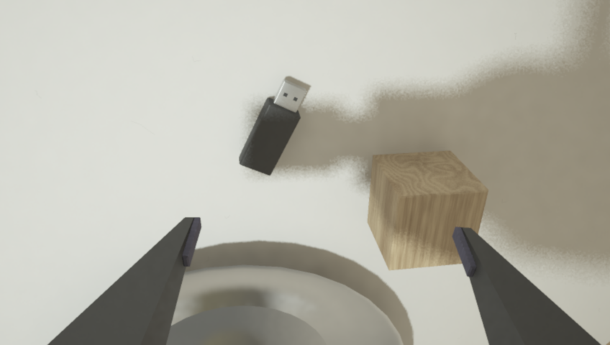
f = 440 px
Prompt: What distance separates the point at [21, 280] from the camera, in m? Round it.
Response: about 0.25 metres

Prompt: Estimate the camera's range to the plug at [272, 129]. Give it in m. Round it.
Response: about 0.21 metres

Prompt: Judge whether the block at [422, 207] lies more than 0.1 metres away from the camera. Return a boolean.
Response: true

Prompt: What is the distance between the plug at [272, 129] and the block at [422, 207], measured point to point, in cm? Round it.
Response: about 8 centimetres

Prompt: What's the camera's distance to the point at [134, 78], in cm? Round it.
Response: about 20 centimetres

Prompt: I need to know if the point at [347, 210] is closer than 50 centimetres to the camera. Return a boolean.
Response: true

